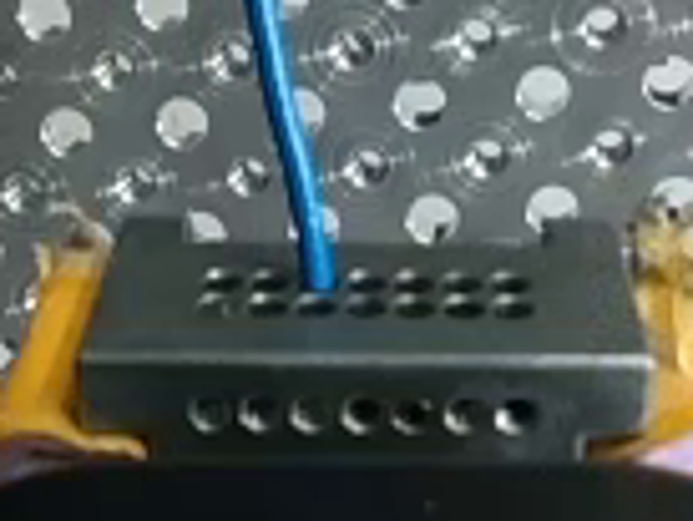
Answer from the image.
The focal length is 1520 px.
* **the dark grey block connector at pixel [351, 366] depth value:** 10.8 centimetres
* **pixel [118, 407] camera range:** 11.0 centimetres
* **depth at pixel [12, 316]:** 27.2 centimetres
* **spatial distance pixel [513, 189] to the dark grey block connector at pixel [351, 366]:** 16.8 centimetres
